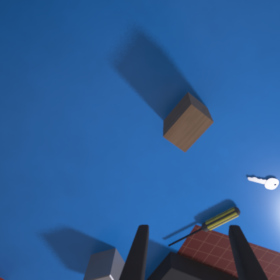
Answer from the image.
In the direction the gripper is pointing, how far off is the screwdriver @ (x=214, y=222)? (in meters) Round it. About 0.19 m along the axis.
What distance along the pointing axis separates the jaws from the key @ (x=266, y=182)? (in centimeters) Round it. Around 20 cm to go.
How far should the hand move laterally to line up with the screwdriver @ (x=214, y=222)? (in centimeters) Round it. It's 5 cm right.
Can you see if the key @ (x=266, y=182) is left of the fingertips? no
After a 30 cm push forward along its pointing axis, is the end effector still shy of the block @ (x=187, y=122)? no
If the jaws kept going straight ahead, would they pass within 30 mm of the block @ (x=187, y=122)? yes
